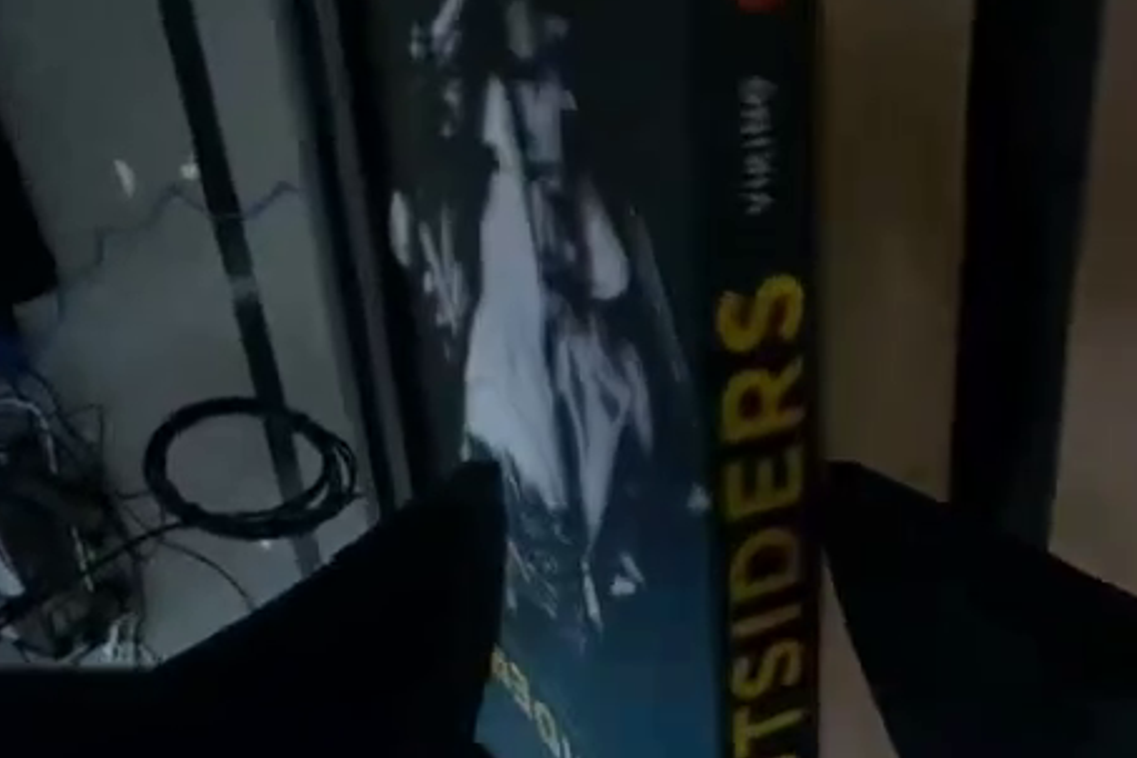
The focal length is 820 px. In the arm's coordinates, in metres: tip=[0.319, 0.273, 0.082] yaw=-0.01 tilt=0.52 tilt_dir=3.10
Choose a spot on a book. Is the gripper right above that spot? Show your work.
Book: at (606, 327)
Going straight down, the gripper lands at: (660, 500)
Error right in the image ≈ -0.004 m
Error up in the image ≈ 0.026 m
Image right, in the arm's axes = (cos(yaw), sin(yaw)) = (cos(-0.01), sin(-0.01)) = (1.000, -0.010)
Image up, in the arm's axes = (-sin(yaw), cos(yaw)) = (0.010, 1.000)
Move = error right * image right + error up * image up = -0.004 * (1.000, -0.010) + 0.026 * (0.010, 1.000) = (-0.004, 0.026) m
New position = tip + move = (0.319, 0.273) + (-0.004, 0.026) = (0.315, 0.299) m
Distance to move = sqrt((-0.004)^2 + 0.026^2) = 0.026 m
Lined up (within 0.02 m)? 0.026 >= 0.02, so no
